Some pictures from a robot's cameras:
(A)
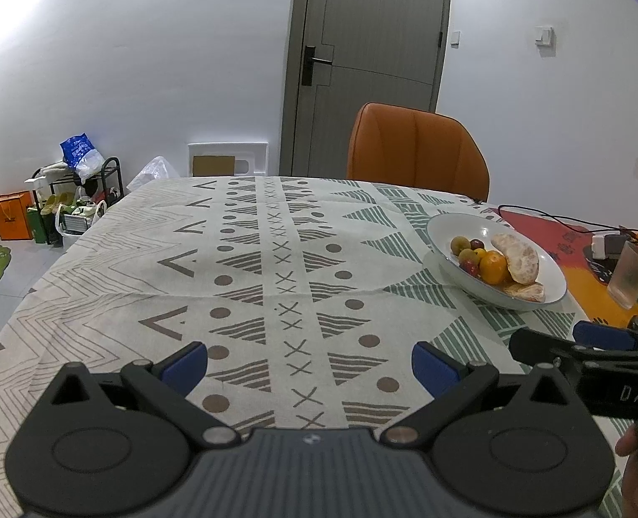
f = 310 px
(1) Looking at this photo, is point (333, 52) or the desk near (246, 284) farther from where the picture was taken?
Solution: point (333, 52)
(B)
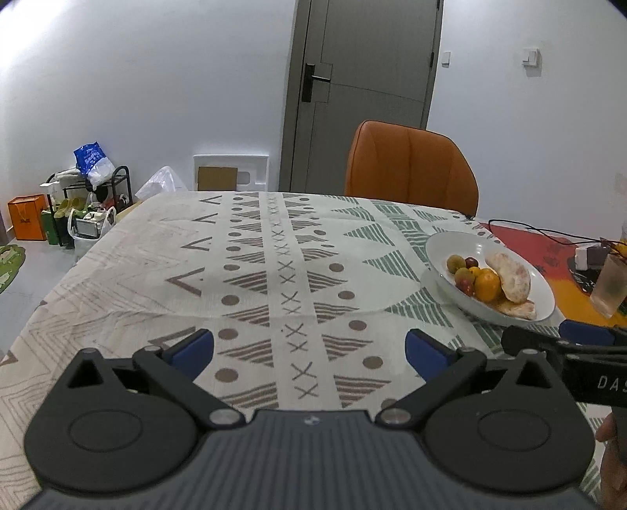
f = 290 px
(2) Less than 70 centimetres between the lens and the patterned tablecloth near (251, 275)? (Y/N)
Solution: Y.
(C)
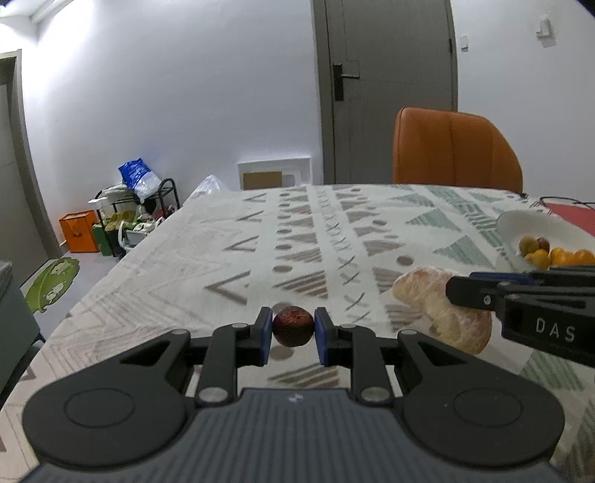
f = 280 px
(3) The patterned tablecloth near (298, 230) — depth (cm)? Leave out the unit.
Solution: 34.9
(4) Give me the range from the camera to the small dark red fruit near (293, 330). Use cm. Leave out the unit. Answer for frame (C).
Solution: 12.8
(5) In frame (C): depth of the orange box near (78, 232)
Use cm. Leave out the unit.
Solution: 177.9
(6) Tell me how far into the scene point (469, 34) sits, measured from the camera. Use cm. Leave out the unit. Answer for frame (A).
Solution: 116.7
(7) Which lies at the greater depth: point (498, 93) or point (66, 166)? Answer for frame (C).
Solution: point (66, 166)
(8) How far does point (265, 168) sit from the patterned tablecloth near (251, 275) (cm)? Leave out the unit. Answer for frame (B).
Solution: 147.0
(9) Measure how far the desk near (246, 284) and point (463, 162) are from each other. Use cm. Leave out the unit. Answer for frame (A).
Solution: 81.3
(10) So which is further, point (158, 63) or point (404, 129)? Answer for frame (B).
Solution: point (158, 63)
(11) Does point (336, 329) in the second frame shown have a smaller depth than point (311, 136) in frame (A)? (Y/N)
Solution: Y.
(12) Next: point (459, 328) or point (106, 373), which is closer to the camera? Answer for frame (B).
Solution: point (106, 373)
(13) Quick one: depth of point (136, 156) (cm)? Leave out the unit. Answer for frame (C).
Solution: 163.0
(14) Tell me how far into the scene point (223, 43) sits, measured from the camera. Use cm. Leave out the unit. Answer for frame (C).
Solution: 127.6
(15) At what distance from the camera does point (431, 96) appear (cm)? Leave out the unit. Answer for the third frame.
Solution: 136.1
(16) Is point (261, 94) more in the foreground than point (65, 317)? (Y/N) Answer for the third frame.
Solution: N.
